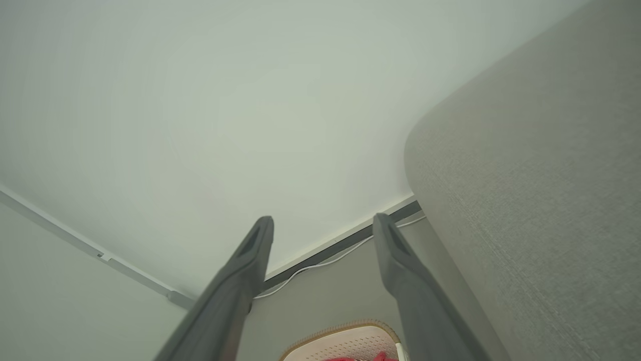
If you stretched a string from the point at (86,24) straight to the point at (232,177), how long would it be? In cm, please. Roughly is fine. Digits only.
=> 43
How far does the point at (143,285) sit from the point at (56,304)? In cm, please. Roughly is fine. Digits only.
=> 25
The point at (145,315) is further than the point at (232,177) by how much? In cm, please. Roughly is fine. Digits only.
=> 14
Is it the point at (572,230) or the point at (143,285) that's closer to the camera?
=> point at (572,230)
